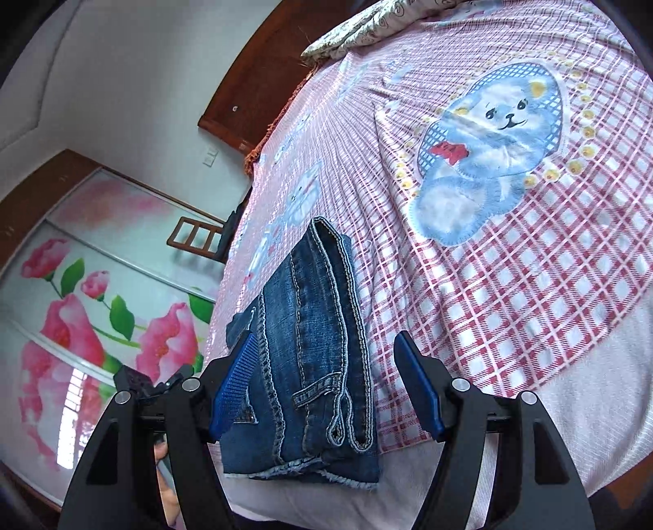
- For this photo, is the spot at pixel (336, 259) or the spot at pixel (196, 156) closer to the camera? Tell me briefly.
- The spot at pixel (336, 259) is in front.
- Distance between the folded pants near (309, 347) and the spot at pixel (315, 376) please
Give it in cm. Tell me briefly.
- Looks like 2.3 cm.
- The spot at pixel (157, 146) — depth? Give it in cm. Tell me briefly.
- The camera is 163.3 cm from the spot at pixel (157, 146).
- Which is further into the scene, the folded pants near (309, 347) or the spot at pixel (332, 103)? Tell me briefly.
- My answer is the spot at pixel (332, 103).
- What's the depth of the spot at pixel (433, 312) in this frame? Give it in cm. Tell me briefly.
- Depth: 13.2 cm.
